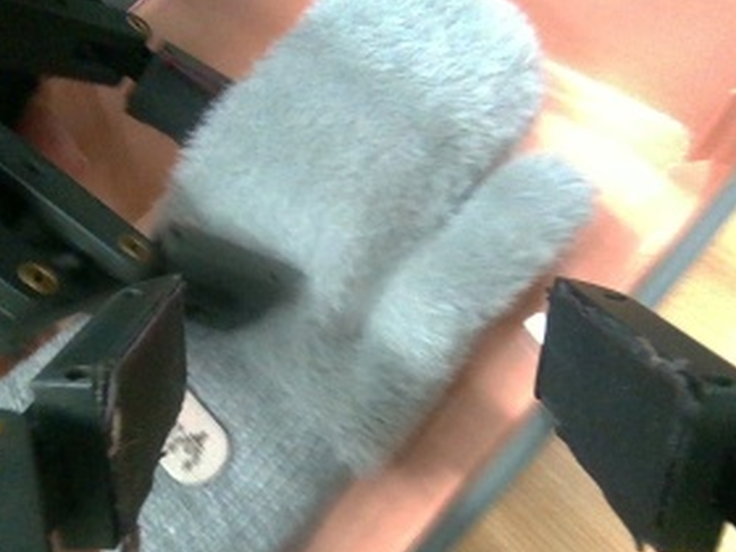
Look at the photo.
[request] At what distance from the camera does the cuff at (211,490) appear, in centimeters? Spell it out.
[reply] Fourteen centimetres.
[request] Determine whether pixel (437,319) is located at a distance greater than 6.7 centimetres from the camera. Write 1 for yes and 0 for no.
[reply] 1
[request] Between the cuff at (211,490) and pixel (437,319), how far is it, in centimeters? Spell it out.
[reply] Seven centimetres.
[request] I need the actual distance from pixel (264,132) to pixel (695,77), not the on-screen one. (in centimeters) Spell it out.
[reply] Fifteen centimetres.
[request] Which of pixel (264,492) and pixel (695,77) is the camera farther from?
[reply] Pixel (695,77).
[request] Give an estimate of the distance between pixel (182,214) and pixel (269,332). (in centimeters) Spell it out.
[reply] Four centimetres.
